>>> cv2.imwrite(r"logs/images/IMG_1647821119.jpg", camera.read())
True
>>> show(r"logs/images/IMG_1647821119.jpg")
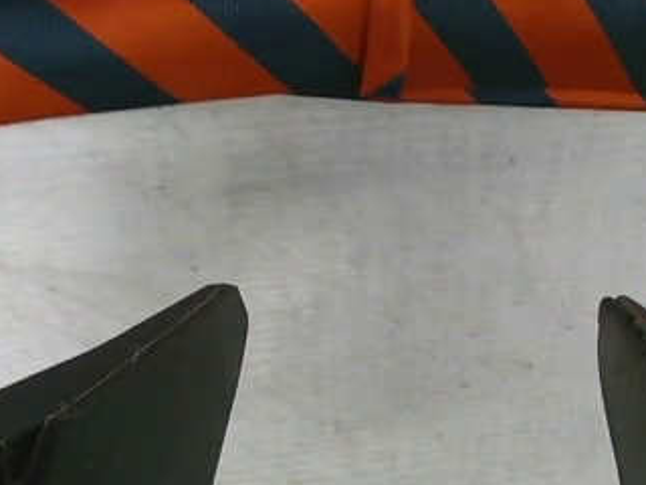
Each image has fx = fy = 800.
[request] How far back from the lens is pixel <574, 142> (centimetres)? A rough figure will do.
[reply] 26 centimetres
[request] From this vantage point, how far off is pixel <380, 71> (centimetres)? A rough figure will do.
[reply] 23 centimetres
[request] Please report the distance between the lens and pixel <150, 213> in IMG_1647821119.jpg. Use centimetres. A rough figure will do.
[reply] 24 centimetres
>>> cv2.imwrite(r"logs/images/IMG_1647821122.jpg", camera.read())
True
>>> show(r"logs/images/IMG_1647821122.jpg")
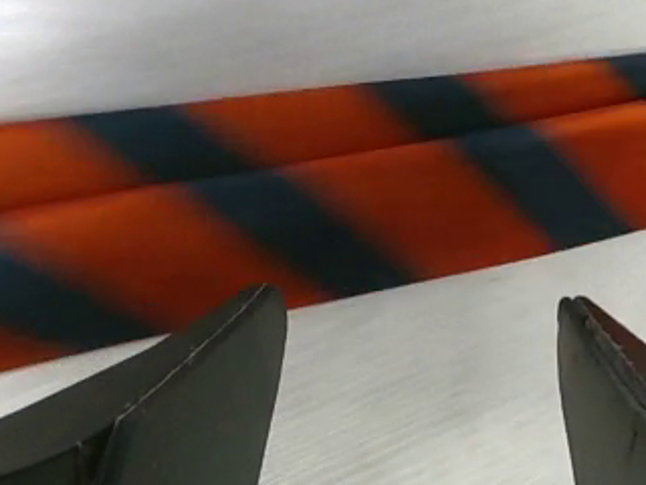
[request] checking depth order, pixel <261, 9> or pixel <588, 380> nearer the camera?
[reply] pixel <588, 380>
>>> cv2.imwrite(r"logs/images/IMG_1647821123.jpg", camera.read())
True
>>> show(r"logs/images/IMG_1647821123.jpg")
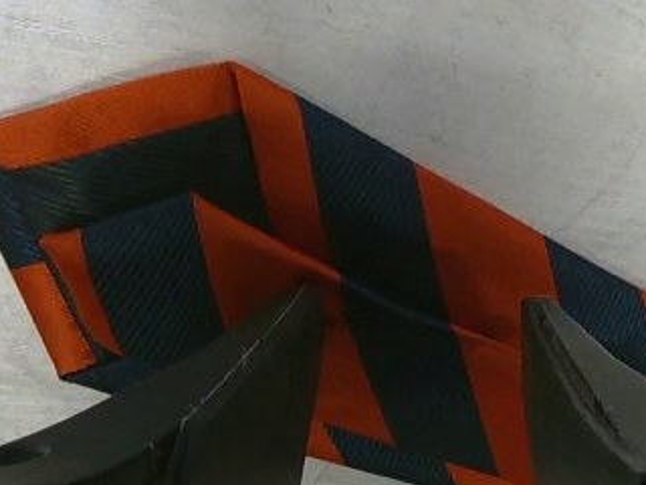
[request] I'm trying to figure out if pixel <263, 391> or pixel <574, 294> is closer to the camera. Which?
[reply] pixel <263, 391>
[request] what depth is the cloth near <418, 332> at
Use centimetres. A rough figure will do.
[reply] 16 centimetres
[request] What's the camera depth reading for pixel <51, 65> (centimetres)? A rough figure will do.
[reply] 14 centimetres
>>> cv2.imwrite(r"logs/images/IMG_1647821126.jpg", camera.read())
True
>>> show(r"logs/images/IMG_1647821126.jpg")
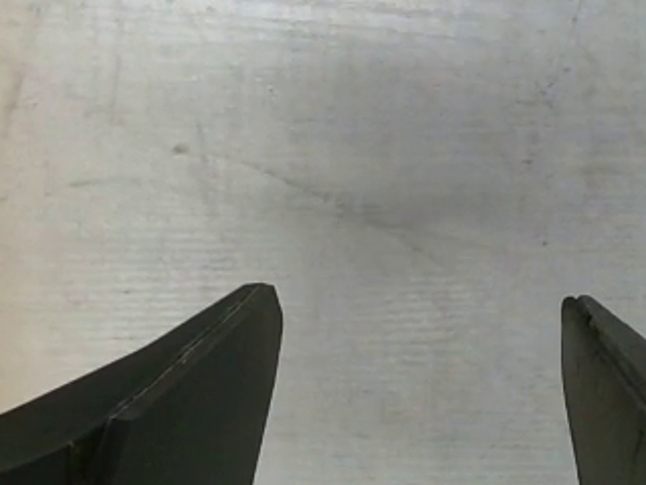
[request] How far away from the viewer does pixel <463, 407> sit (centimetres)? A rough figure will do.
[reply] 26 centimetres
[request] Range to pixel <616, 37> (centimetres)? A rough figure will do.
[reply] 23 centimetres
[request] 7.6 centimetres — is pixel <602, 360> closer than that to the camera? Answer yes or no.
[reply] no
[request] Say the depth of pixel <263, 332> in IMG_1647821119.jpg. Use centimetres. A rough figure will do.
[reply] 26 centimetres
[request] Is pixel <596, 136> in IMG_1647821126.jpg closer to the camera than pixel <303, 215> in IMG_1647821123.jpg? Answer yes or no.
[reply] no
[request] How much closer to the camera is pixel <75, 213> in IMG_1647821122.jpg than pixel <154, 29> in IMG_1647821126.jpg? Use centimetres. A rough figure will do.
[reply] 7 centimetres
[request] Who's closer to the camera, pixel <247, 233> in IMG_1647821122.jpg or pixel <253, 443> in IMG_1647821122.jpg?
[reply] pixel <253, 443> in IMG_1647821122.jpg
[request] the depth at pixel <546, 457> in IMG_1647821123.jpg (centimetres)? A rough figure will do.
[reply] 11 centimetres
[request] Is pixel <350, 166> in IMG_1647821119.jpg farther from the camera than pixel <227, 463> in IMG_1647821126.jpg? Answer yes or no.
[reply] yes
